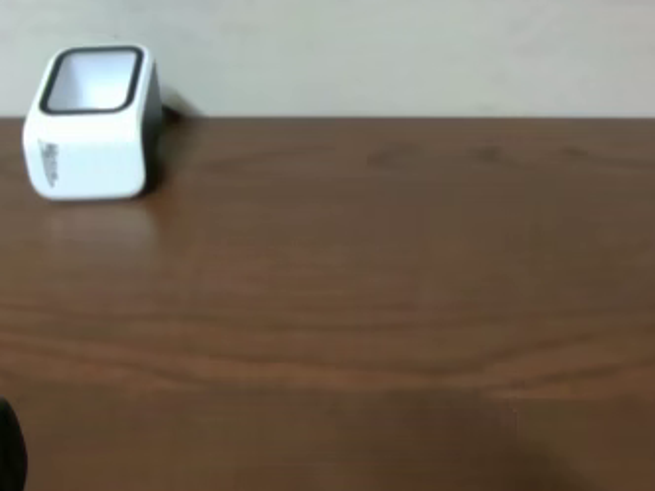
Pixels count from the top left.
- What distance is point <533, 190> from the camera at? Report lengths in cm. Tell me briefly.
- Roughly 48.0 cm from the viewpoint.
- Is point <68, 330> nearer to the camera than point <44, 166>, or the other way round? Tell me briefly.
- Point <68, 330> is closer to the camera.
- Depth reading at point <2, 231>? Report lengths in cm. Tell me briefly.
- Roughly 45.4 cm.
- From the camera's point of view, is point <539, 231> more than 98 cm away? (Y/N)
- N
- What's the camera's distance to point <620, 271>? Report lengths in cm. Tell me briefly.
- It's roughly 40.0 cm from the lens.
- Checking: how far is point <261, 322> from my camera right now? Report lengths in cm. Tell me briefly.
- Depth: 36.9 cm.
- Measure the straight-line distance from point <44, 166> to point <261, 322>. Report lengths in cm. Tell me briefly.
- That's roughly 21.7 cm.
